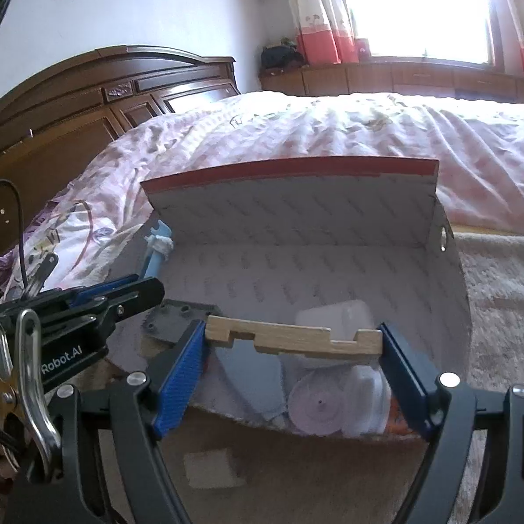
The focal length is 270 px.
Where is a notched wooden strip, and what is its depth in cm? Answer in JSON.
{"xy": [296, 338], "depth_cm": 10.6}
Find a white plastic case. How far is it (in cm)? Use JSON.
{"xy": [337, 318], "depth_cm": 16.6}
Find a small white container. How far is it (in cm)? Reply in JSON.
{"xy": [364, 397], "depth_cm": 10.7}
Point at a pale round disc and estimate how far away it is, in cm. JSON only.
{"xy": [317, 406], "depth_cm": 14.6}
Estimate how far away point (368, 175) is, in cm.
17.8
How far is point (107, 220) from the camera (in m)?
0.460
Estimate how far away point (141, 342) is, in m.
0.196
